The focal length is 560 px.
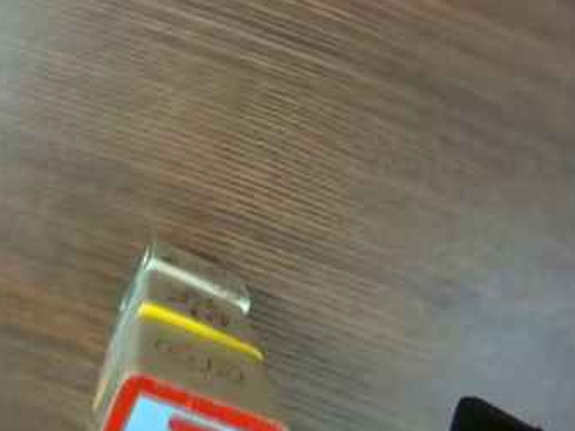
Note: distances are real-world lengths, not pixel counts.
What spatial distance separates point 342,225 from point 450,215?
36 millimetres

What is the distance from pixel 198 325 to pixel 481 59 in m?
0.128

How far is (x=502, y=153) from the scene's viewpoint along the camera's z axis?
7.66 inches

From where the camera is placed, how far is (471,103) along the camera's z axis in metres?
0.190

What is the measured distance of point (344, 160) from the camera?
0.600 ft

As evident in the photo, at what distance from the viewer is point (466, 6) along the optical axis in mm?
185

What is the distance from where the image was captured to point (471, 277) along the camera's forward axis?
0.651ft

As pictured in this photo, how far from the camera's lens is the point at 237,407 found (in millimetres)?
91

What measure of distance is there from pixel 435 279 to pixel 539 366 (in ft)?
0.165

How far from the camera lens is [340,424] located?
0.196 meters

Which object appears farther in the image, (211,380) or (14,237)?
(14,237)

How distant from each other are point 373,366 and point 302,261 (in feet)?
0.145

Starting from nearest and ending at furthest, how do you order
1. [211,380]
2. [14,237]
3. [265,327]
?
[211,380] → [14,237] → [265,327]

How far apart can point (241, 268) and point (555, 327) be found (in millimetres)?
110

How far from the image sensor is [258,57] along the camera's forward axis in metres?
0.173

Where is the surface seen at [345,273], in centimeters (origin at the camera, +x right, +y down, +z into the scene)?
(1.8, 1.9, 18.8)

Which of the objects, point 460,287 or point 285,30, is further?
point 460,287

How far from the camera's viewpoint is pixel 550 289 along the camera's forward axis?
0.205 meters

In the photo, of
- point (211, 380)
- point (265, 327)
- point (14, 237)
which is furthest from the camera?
point (265, 327)

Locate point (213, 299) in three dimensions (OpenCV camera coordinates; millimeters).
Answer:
(-19, 22, 142)

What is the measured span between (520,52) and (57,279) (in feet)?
0.536

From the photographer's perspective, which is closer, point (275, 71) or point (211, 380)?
point (211, 380)

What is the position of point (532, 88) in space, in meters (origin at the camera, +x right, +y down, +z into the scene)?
(0.076, -0.040, 0.194)
